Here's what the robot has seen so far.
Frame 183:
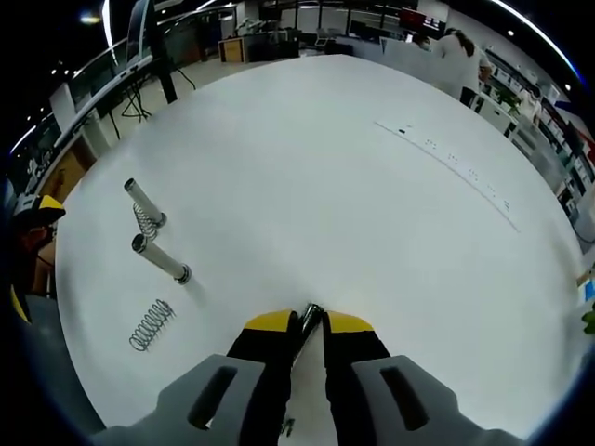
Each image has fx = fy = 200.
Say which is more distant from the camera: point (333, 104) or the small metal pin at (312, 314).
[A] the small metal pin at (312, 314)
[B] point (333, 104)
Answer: B
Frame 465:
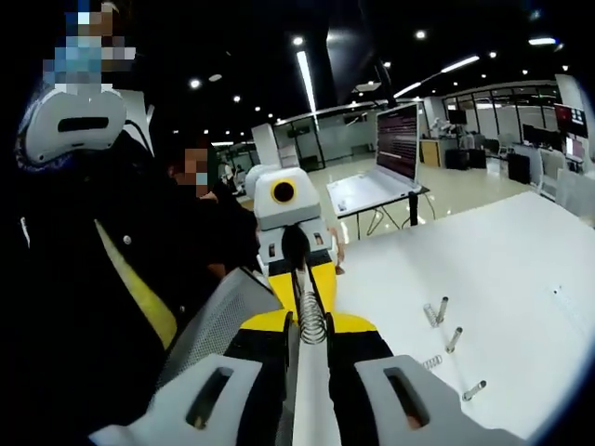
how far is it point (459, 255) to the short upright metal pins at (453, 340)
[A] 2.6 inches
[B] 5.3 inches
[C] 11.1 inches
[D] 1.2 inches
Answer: C
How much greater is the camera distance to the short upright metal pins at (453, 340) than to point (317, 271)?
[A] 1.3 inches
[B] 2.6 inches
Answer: A
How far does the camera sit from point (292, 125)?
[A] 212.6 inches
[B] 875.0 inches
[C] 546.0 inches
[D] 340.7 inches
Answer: A
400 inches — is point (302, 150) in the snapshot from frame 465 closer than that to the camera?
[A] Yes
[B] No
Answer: A
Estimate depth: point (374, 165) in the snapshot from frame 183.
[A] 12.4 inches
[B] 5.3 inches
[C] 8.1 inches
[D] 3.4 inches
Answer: C
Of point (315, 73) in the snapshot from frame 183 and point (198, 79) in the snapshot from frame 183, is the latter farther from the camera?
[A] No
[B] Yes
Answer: B
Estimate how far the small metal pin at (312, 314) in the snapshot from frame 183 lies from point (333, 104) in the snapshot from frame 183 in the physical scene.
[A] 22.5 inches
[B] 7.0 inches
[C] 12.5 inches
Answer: C
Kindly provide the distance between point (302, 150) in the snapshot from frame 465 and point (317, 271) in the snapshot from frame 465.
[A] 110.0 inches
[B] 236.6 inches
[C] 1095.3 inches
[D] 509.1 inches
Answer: B
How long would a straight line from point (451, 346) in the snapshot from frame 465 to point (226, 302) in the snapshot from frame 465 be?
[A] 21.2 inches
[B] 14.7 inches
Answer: B
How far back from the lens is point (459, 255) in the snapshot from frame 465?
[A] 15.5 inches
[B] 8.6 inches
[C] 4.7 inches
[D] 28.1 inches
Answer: A
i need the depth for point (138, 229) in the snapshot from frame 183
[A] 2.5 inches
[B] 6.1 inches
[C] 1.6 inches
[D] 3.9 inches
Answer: B
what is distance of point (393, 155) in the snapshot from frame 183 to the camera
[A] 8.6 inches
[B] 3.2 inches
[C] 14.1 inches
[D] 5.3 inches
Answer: A
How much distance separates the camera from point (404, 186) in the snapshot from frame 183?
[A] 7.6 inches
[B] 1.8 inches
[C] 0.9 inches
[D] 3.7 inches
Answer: A
